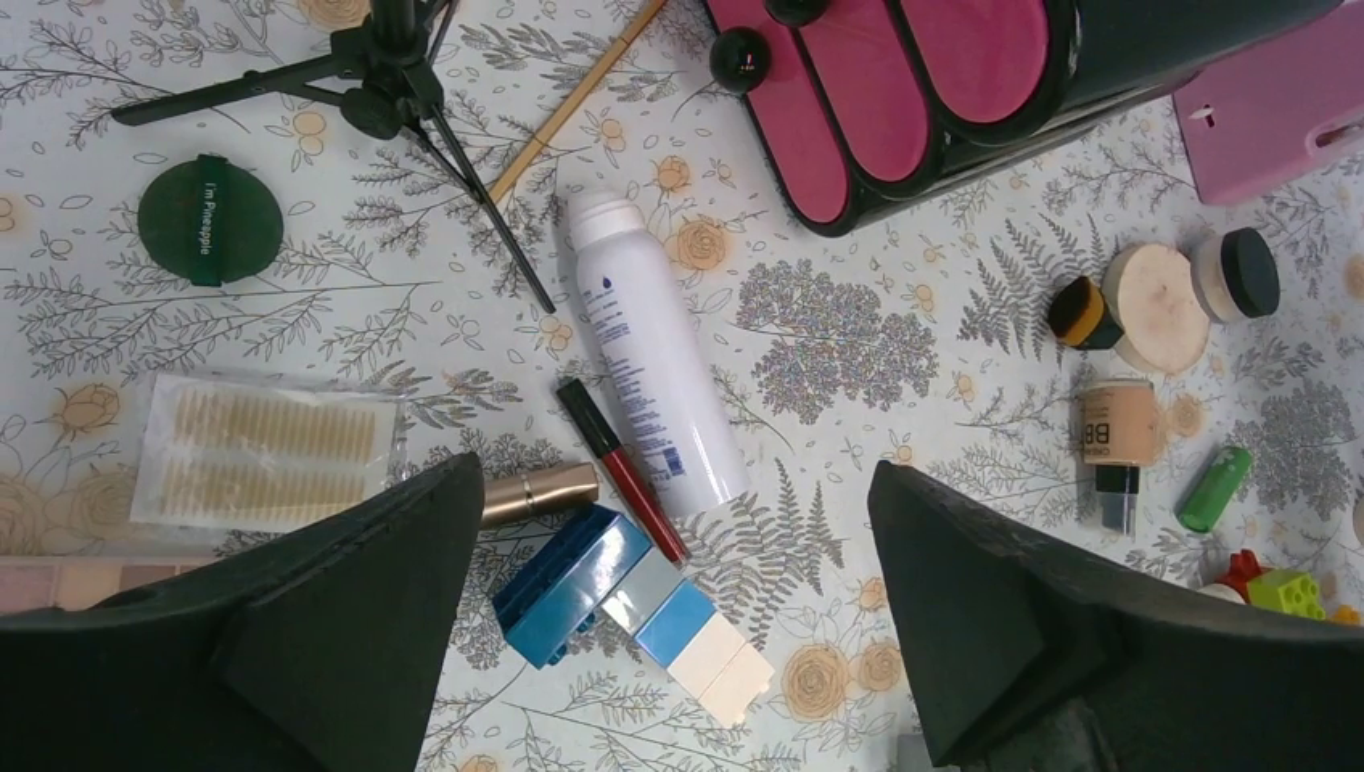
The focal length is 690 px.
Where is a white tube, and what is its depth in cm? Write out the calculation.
Location: (628, 285)
Edges: (593, 192), (710, 508)
Apparent size = sqrt((710 - 593)**2 + (508 - 192)**2) = 337 px
Actual size ~ 15.2 cm
Distance from the camera = focal length * actual size / apparent size = 690 * 15.2 / 337 = 31.1 cm
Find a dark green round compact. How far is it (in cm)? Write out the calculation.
Location: (211, 221)
Edges: (180, 164), (238, 279)
Apparent size = sqrt((238 - 180)**2 + (279 - 164)**2) = 129 px
Actual size ~ 5.2 cm
Distance from the camera = focal length * actual size / apparent size = 690 * 5.2 / 129 = 27.8 cm
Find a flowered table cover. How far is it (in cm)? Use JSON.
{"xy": [883, 353], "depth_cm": 39.7}
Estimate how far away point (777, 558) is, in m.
0.364
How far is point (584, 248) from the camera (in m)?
0.312
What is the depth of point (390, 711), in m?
0.104
